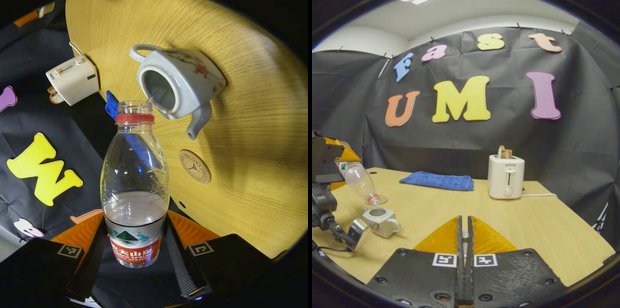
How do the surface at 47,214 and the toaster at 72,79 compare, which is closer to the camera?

the toaster at 72,79

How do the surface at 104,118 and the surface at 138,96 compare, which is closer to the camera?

the surface at 138,96

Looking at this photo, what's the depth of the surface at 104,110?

0.537m

